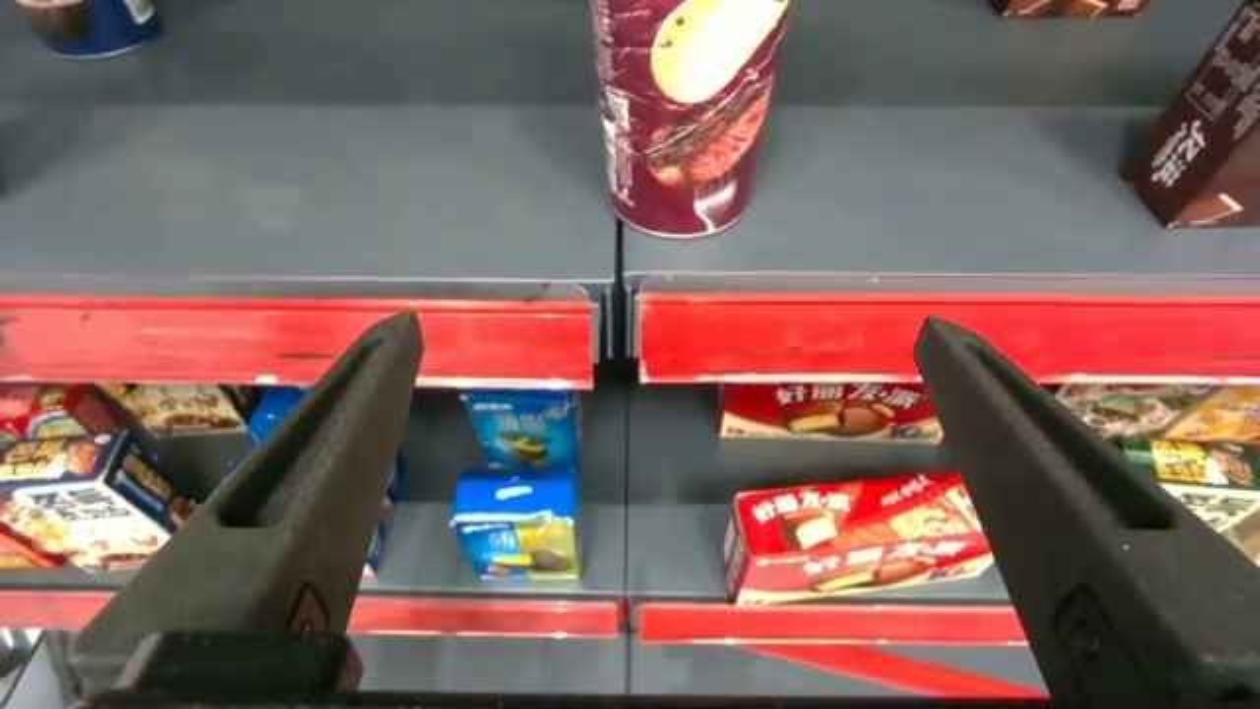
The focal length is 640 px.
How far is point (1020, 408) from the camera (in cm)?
9.8
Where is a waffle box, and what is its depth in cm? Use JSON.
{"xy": [863, 534], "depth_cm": 51.1}
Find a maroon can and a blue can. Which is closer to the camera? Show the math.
Maroon can: at (684, 50), depth ~ 22.3 cm
Blue can: at (99, 38), depth ~ 39.9 cm
Comparison: 22.3 < 39.9
Closer: maroon can
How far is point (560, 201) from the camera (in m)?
0.307
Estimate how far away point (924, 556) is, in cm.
53.6
